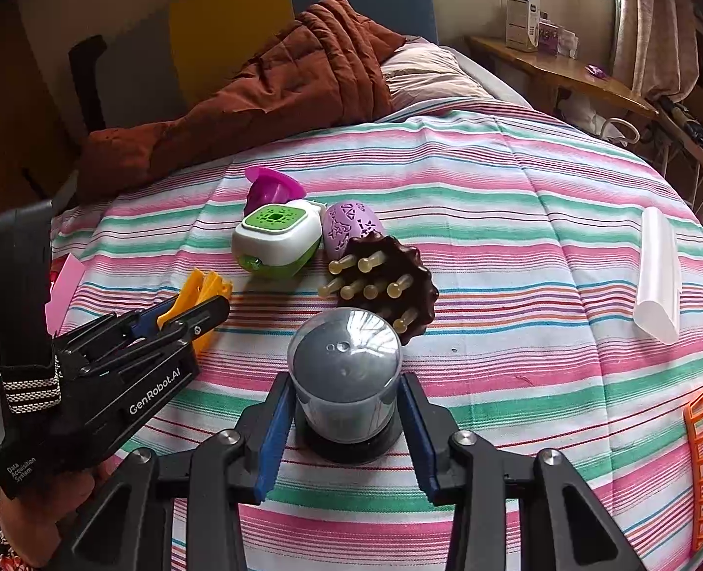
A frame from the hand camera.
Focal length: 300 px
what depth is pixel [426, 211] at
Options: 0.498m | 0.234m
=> 0.234m
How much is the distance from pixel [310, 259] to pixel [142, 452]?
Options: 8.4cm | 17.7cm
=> 17.7cm
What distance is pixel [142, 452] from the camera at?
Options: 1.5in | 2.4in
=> 2.4in
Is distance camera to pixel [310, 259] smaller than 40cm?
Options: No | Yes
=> Yes
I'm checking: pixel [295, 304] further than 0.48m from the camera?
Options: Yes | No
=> No
